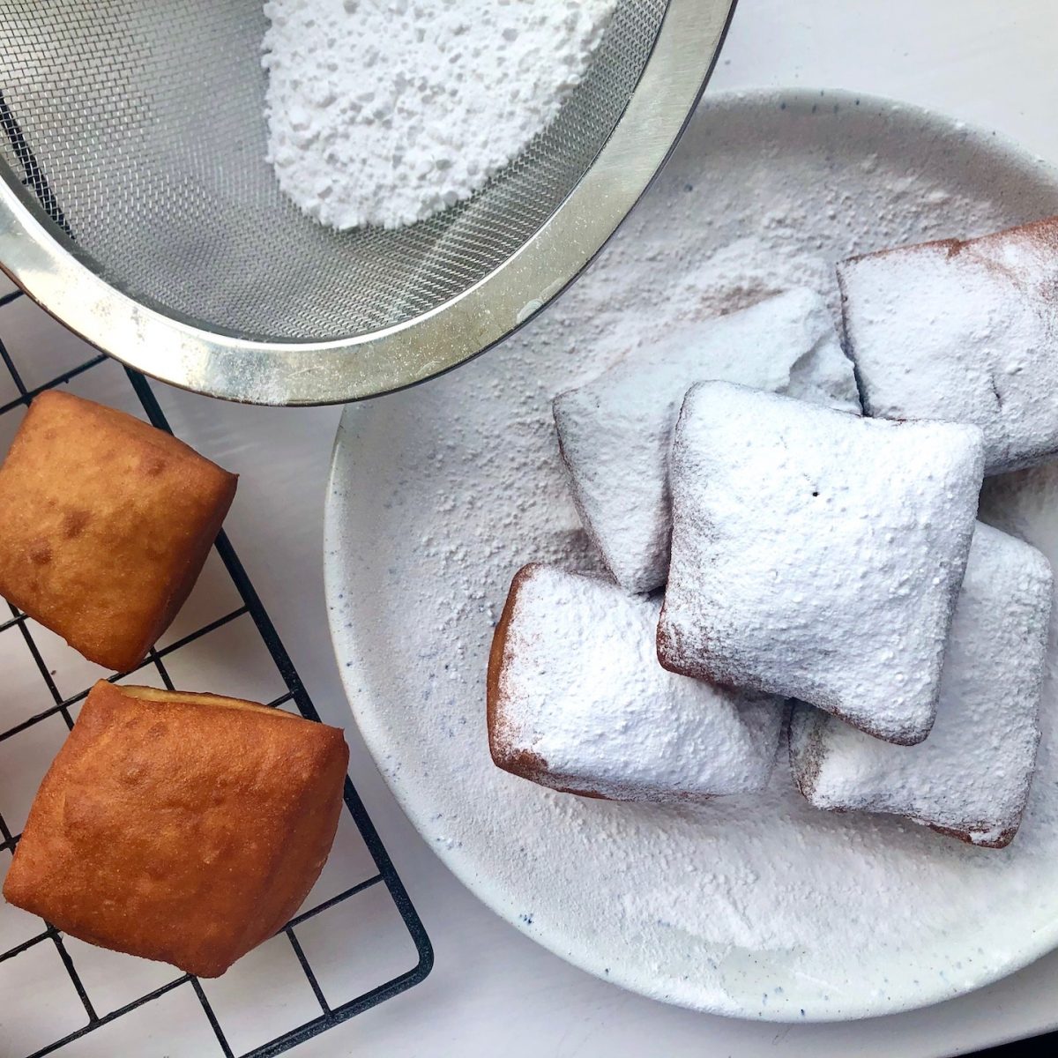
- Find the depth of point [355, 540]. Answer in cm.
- 36.2 centimetres.
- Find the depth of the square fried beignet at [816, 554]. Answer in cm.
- 32.3 centimetres.
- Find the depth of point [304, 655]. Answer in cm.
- 38.9 centimetres.
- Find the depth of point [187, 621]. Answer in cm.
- 38.8 centimetres.
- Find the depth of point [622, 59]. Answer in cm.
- 33.3 centimetres.
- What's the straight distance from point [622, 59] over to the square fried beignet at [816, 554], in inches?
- 4.4 inches.
